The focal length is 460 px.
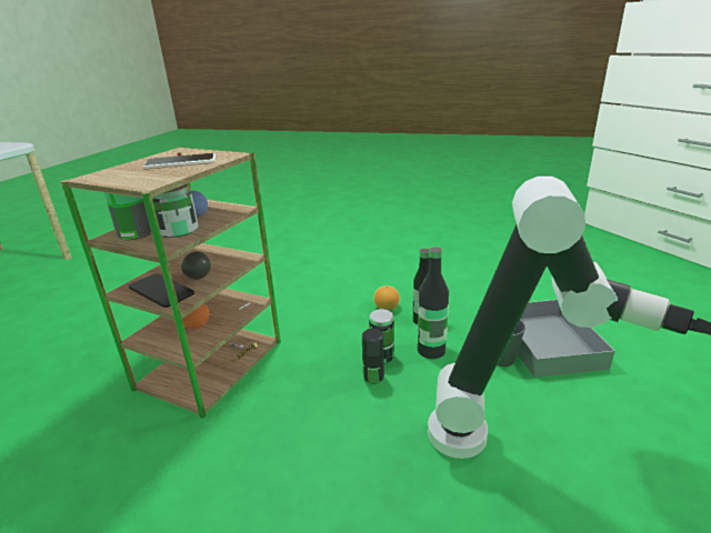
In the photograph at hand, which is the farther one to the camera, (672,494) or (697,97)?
(697,97)

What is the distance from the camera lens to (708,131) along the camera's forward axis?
4.749 feet

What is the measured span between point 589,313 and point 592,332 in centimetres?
43.8

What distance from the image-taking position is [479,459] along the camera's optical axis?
917mm

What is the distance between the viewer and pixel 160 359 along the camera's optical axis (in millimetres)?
1027

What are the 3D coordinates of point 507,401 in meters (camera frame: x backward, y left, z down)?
(-1.056, -0.351, 0.312)

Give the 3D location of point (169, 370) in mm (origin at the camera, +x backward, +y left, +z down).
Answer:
(-1185, 483, 270)

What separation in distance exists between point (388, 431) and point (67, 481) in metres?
0.653

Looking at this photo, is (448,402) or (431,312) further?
(431,312)

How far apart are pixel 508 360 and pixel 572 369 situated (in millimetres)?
153

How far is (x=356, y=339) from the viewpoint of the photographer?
4.247ft

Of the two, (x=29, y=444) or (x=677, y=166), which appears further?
(x=677, y=166)

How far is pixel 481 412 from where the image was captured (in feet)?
2.836

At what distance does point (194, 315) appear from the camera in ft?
3.549

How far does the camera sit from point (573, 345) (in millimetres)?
1225

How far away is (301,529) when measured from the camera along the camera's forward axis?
2.627ft

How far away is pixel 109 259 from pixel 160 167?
3.516 feet
